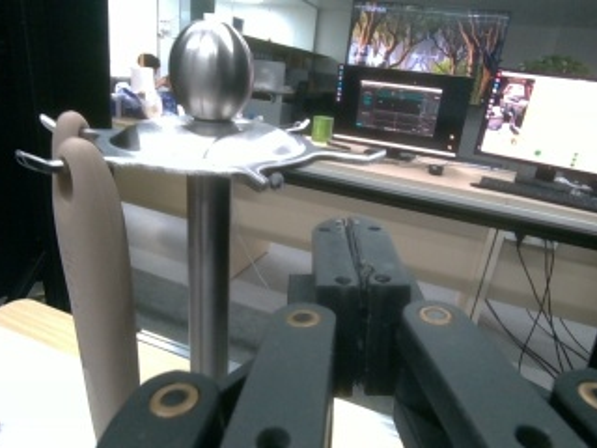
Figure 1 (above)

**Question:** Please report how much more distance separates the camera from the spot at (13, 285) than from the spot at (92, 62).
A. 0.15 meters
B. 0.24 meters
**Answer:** B

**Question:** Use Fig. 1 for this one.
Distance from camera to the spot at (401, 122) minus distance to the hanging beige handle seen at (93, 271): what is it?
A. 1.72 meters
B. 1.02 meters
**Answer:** A

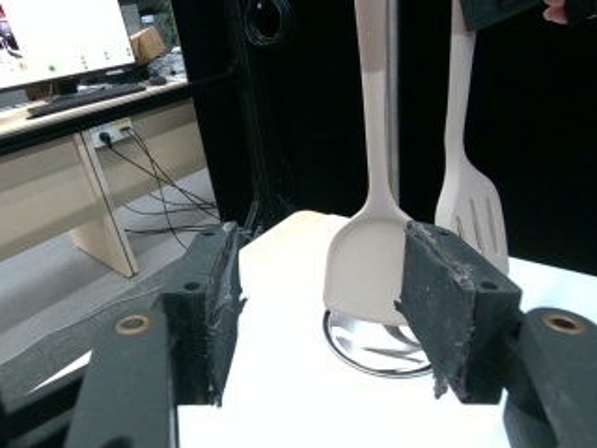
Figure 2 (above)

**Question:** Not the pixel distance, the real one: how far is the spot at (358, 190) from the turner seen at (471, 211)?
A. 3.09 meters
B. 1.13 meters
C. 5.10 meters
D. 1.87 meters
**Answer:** B

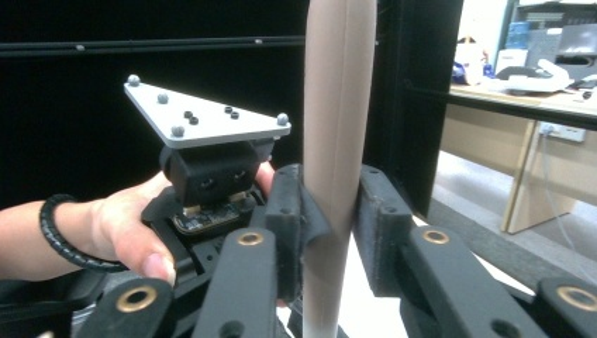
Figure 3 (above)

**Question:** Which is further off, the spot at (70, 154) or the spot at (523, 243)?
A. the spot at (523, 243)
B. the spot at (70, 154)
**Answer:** A

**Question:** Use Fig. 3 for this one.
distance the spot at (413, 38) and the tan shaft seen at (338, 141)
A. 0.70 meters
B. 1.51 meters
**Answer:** B

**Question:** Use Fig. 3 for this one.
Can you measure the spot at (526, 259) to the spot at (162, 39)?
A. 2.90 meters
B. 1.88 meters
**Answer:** B

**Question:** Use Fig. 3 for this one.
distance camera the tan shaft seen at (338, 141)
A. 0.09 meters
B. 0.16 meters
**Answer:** A

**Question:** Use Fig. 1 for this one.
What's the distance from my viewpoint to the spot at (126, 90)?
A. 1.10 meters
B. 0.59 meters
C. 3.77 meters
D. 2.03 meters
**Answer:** D

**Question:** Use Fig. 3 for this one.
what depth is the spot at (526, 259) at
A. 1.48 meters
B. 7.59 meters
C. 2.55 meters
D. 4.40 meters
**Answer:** A

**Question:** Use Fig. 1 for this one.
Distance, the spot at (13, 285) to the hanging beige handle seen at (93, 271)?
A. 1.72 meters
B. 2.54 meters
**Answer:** A

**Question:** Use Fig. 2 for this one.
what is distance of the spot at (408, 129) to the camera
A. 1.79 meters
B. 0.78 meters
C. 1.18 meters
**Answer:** C

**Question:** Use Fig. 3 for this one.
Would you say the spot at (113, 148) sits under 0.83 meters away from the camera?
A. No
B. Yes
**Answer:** A

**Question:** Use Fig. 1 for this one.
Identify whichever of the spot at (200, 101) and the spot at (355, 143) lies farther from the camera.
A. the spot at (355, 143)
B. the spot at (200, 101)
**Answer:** A

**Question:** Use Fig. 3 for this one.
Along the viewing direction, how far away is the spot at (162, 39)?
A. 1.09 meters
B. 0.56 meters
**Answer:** A

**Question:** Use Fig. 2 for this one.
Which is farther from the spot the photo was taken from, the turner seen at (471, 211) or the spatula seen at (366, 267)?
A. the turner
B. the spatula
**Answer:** B

